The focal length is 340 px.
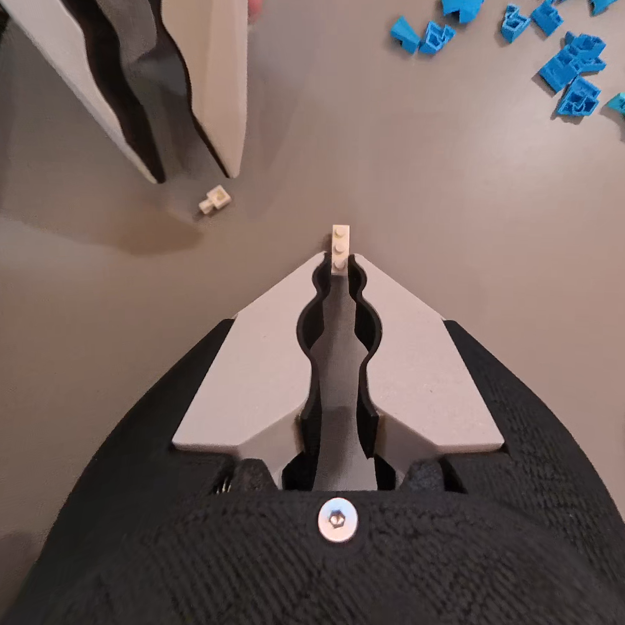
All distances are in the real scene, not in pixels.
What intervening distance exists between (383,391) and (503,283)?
0.120 metres

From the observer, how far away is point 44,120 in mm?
162

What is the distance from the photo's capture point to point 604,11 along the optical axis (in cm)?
16.7

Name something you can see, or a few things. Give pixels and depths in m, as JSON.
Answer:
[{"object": "small white two-stud plate", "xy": [340, 246], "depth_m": 0.151}]

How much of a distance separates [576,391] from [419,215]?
0.115 m

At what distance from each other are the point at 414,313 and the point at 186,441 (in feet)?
0.215

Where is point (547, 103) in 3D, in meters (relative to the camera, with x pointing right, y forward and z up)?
(0.129, 0.164, 0.114)

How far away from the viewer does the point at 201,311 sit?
0.520 feet

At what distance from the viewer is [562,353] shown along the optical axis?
0.158 m

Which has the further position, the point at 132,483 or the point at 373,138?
the point at 373,138

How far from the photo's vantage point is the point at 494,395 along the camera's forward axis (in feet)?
0.237

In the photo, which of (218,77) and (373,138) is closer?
(218,77)

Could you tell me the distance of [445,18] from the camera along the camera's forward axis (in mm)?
167

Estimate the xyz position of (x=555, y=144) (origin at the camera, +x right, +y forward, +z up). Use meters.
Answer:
(0.131, 0.163, 0.091)

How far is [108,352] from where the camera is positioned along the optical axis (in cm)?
15.7

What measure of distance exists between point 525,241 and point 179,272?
170 mm

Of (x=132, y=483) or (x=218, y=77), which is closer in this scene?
(x=132, y=483)

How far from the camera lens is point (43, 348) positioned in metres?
0.157
